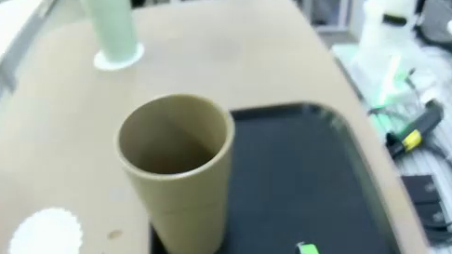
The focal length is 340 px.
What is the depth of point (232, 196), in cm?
38.6
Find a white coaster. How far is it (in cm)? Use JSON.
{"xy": [46, 244], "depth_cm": 37.5}
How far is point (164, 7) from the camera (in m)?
0.751
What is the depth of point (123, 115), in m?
0.507
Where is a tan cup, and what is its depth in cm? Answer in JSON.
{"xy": [176, 140], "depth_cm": 29.9}
